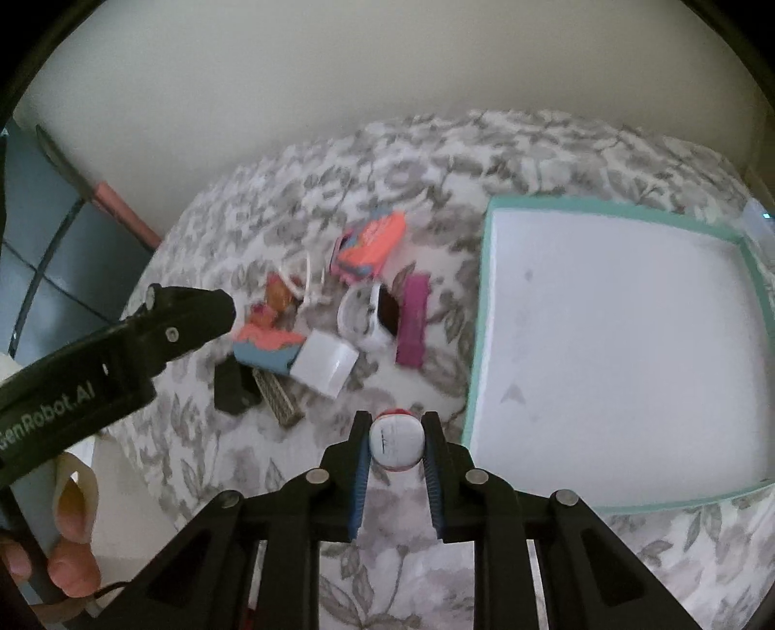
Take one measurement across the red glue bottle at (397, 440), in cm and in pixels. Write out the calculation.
Real size ~ 2.4 cm
Opposite edges: (397, 408), (397, 472)
Size in pixels = 472 - 408 = 64 px
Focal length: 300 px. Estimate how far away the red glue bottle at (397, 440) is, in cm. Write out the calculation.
Distance from the camera = focal length * real size / size in pixels = 300 * 2.4 / 64 = 11.2 cm
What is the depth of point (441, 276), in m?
0.254
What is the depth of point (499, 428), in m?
0.184
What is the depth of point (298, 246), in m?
0.344
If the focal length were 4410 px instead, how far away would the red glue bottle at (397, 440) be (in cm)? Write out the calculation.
Distance from the camera = focal length * real size / size in pixels = 4410 * 2.4 / 64 = 165.4 cm
